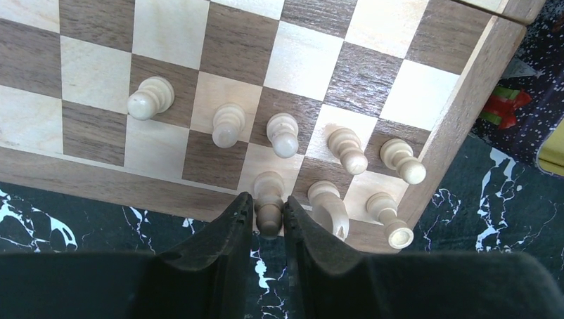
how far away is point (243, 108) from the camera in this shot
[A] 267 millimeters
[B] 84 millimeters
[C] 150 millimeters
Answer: [C]
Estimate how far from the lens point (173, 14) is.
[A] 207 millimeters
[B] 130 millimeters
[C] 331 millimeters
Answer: [B]
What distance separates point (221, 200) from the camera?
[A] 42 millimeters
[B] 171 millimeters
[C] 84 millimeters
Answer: [B]
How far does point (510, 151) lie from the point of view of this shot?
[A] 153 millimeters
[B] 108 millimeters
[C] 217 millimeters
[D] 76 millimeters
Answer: [A]
